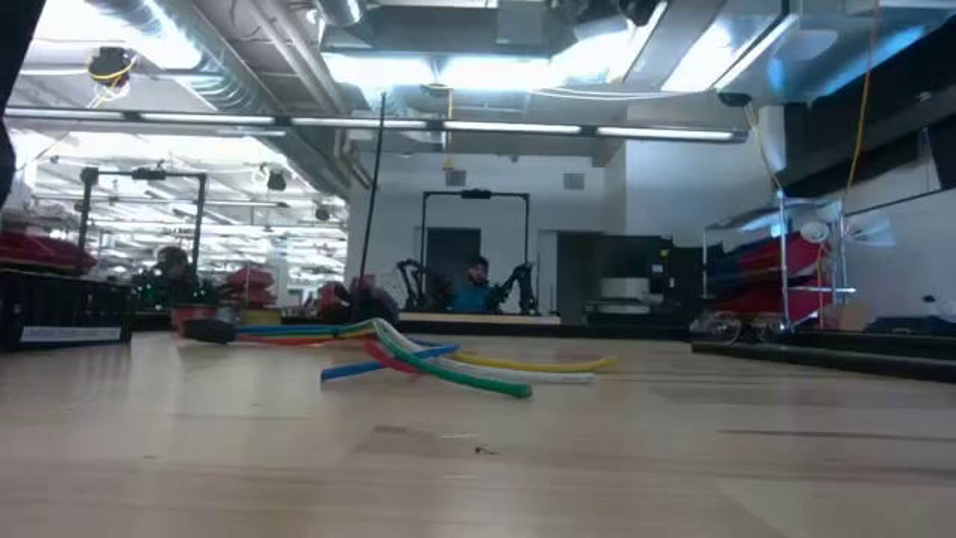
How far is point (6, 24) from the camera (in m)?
0.38
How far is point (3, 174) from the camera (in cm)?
39.4
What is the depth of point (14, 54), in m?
0.39
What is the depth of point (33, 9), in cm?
39.3
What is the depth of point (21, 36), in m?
0.39
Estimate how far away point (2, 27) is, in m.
0.38
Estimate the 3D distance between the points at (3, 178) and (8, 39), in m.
0.11
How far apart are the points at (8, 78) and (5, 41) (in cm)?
2.8
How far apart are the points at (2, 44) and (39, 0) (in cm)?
4.8
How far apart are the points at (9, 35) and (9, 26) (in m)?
0.007
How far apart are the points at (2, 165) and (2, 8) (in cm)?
11.9
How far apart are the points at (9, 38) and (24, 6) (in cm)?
2.8
